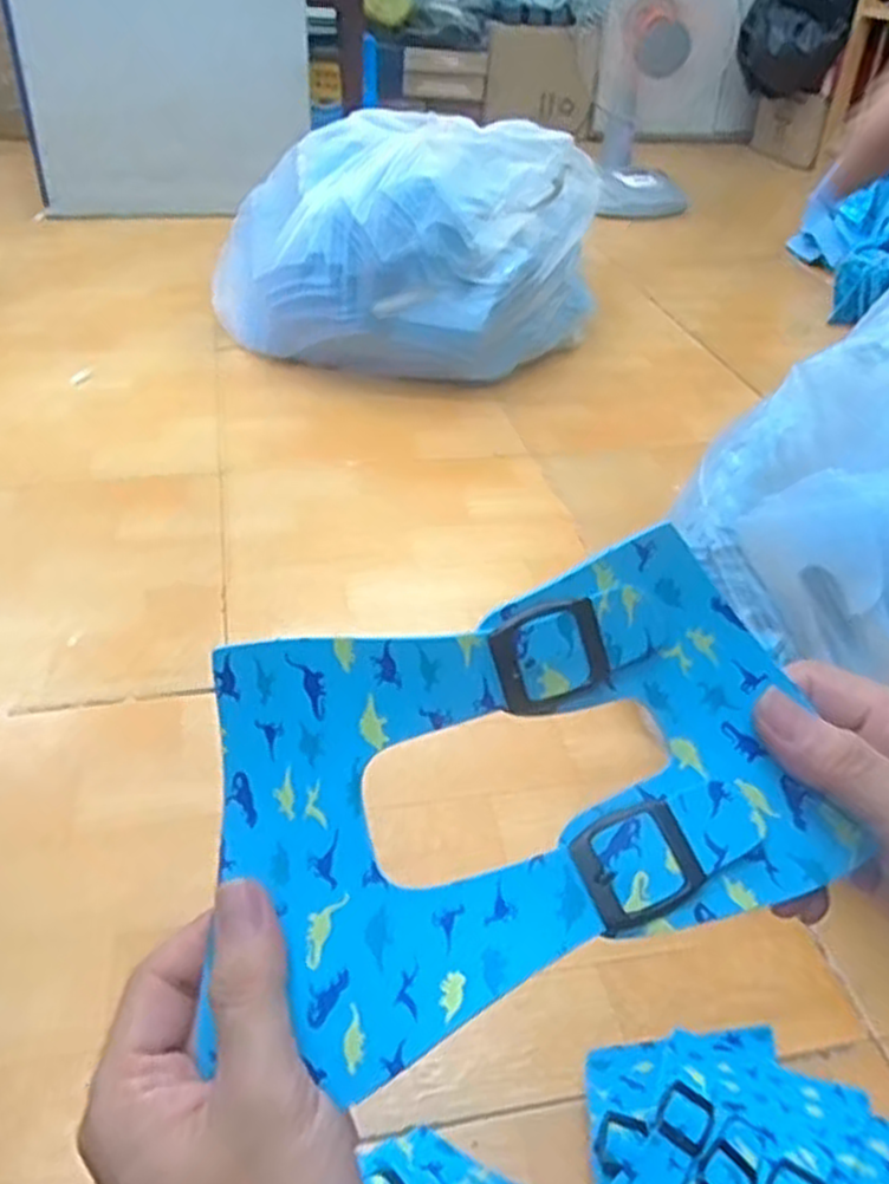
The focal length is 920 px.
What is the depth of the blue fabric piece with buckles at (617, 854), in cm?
26.7
